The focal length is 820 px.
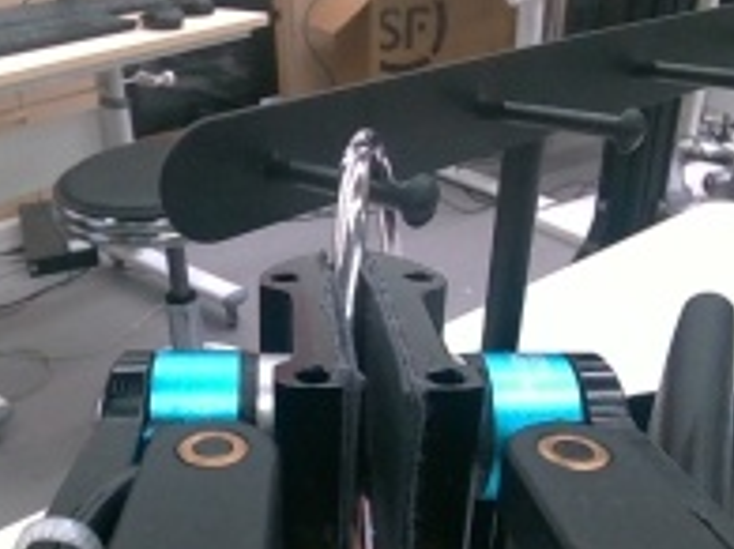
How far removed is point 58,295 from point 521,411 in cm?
196.8

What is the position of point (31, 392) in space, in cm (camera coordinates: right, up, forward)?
(-65.9, -23.2, 153.3)

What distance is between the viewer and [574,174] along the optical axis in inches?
97.68

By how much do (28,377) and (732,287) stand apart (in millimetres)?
1403

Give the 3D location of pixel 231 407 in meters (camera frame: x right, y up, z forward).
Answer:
(-0.015, -0.015, 0.087)

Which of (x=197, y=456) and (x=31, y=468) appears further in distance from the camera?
(x=31, y=468)

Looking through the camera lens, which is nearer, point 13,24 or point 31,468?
point 31,468

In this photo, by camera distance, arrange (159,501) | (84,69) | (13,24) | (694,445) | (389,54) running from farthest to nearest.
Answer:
(389,54) > (13,24) > (84,69) > (694,445) > (159,501)

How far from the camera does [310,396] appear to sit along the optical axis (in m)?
0.08

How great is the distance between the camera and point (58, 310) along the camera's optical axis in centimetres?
183.7

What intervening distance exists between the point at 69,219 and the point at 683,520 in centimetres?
104.1

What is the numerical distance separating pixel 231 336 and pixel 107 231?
766 mm

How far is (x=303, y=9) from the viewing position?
2.66 m

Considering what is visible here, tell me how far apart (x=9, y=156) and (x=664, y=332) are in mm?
1519

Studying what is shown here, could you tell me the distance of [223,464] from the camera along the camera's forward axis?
0.07 m

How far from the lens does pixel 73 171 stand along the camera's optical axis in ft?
3.67

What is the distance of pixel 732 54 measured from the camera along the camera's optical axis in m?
0.28

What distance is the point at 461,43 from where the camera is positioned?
8.434 ft

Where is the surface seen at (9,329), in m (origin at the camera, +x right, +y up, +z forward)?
(-0.804, -0.122, 1.755)

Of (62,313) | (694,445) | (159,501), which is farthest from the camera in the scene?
(62,313)

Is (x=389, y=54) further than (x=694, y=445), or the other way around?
(x=389, y=54)

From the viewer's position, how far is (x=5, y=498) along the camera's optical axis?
126.4cm

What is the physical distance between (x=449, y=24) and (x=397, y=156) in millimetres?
2455
